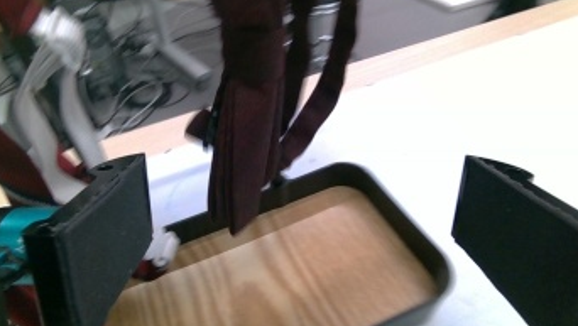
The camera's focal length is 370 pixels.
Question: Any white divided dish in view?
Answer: no

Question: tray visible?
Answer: yes

